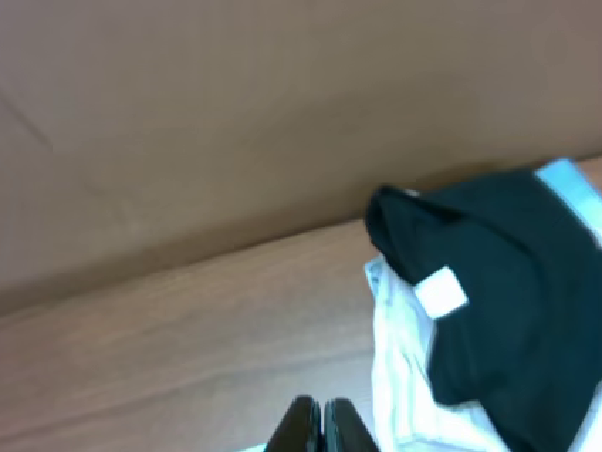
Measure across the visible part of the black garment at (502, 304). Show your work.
True span ≈ 22.1 cm
Edge pixels: (382, 189), (594, 392)
Apparent span = √((594 - 382)² + (392 - 189)²) = 294 px
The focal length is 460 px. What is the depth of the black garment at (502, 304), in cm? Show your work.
Depth = focal length · true span / apparent span = 460 · 22.1 / 294 = 34.6 cm
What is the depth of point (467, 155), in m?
0.538
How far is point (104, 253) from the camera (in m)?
0.534
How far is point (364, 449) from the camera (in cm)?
6.9
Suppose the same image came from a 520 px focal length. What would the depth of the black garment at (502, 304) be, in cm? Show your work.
Depth = focal length · true span / apparent span = 520 · 22.1 / 294 = 39.1 cm
